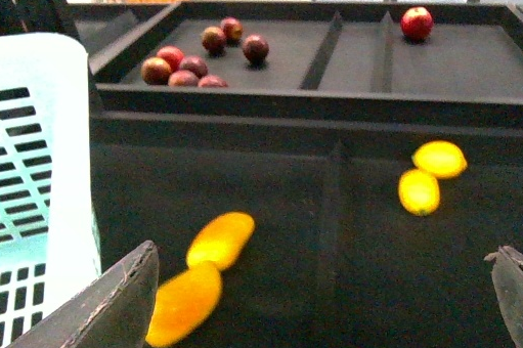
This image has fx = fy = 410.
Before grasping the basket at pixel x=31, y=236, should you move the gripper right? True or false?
False
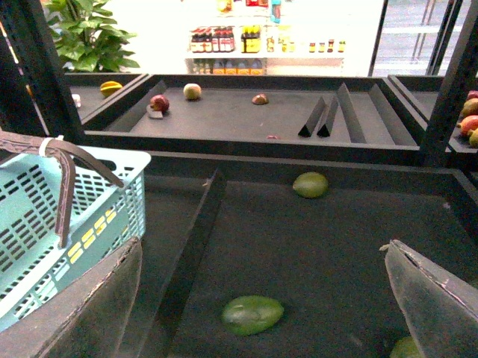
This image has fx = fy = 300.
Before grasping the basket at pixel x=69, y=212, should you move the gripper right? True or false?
False
